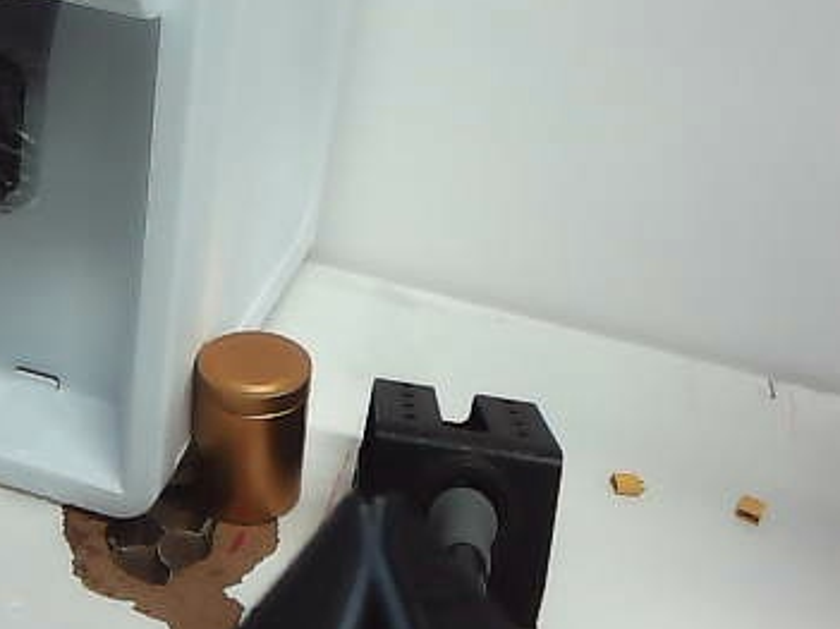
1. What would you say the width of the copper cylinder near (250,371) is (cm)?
Around 4.3 centimetres across.
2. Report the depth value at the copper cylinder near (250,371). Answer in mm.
Roughly 424 millimetres.
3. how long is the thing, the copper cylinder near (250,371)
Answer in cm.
That's around 7.6 centimetres.
